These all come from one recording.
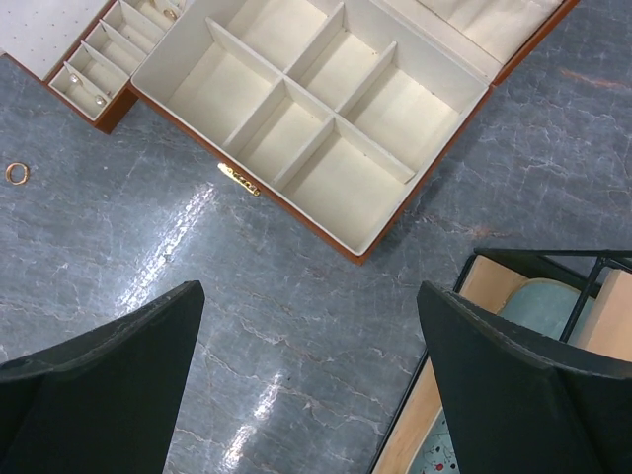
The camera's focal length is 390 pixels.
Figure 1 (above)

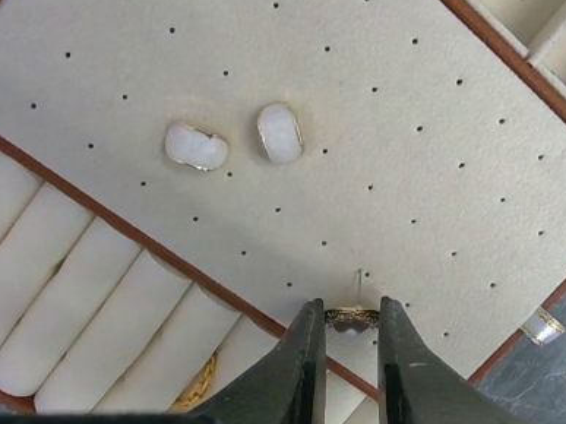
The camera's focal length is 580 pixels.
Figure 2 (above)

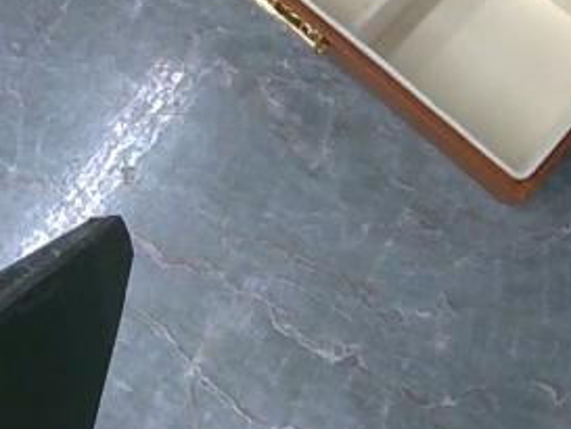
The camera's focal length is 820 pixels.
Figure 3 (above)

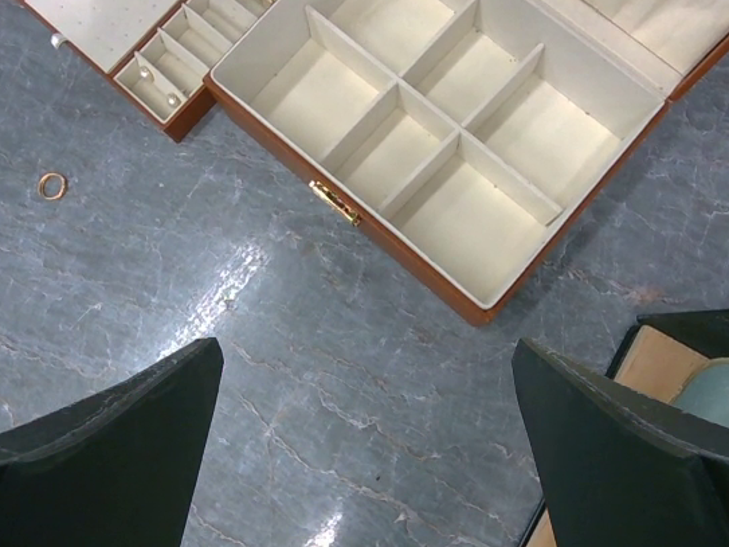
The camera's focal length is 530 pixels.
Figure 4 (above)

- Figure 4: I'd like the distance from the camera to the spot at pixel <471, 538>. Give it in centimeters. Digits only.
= 33.4
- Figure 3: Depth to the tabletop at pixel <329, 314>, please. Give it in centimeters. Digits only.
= 36.4
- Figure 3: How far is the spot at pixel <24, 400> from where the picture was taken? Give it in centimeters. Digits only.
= 11.2
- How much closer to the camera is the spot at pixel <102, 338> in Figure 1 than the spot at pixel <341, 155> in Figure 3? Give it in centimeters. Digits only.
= 27.3
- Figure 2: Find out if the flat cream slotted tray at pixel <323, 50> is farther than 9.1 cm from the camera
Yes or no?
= Yes.
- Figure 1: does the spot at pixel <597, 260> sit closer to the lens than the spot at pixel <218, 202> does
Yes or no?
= Yes.
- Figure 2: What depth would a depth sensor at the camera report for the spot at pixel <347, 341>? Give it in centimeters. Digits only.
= 15.5
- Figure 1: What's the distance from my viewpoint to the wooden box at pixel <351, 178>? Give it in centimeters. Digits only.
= 34.5
